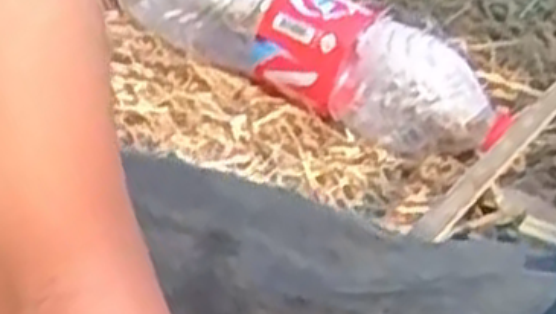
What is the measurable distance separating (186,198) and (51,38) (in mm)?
141

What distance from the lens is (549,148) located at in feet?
2.864

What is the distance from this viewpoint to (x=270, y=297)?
15.32 inches

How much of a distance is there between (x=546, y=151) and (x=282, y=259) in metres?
0.515

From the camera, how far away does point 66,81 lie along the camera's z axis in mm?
297

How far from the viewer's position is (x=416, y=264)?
397mm

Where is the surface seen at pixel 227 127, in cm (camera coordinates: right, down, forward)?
(-3.5, -2.1, 81.7)

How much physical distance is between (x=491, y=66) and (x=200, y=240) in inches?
23.60

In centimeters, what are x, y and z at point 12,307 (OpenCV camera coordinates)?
(-6.9, 3.9, 30.1)

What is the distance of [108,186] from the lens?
12.88 inches

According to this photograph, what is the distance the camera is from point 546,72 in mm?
946

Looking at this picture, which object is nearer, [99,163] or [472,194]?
[99,163]

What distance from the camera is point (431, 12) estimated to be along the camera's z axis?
1059 mm

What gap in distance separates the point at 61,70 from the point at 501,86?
2.234ft

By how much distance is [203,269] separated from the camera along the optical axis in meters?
0.406

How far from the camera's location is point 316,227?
1.346 feet

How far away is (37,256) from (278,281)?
113 mm

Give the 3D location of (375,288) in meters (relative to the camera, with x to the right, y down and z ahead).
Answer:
(0.033, 0.044, 0.391)

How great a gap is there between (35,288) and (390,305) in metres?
0.131
